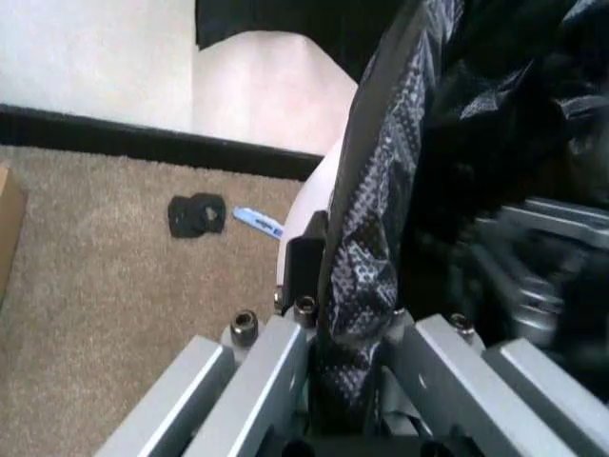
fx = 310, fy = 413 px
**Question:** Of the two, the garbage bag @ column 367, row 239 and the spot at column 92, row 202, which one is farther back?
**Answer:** Probably the spot at column 92, row 202.

